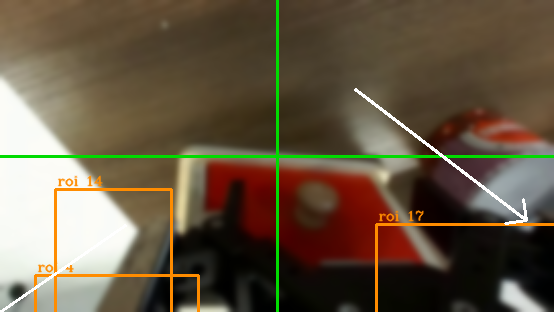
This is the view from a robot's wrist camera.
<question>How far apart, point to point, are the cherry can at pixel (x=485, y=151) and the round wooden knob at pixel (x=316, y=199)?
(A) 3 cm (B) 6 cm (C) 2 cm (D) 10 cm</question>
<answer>(D) 10 cm</answer>
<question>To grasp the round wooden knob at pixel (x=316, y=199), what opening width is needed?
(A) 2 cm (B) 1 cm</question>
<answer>(A) 2 cm</answer>
